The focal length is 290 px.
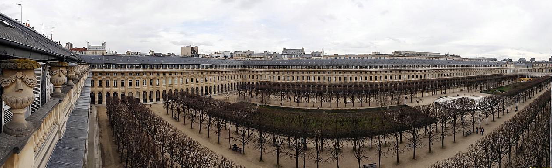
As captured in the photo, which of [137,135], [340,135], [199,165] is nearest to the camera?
[199,165]

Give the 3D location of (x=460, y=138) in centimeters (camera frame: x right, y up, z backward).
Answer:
(2039, -604, -3217)

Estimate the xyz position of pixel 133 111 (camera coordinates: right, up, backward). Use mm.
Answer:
(-17766, -3374, -36002)

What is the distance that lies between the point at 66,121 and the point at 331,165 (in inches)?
771

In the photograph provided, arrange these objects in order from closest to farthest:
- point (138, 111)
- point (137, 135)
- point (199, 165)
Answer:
point (199, 165), point (137, 135), point (138, 111)

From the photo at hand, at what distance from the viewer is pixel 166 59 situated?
6481 cm

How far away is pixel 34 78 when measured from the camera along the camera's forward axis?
5.14m

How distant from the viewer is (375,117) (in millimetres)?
34779

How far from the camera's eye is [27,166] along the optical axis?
5197mm

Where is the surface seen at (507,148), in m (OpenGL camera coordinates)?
(19.21, -5.33, -24.16)

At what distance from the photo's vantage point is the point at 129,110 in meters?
37.4

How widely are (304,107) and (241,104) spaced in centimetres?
1569

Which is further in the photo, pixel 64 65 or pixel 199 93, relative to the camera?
pixel 199 93

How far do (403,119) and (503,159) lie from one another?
8.81m

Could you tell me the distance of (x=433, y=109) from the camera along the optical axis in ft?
119

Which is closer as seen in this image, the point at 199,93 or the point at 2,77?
the point at 2,77

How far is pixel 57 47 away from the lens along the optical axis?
664 inches

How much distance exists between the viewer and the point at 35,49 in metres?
6.77

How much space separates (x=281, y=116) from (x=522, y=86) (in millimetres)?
64394

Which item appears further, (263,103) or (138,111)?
(263,103)

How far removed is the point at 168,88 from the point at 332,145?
4574 centimetres

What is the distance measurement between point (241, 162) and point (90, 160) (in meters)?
11.8

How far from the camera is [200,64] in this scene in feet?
235
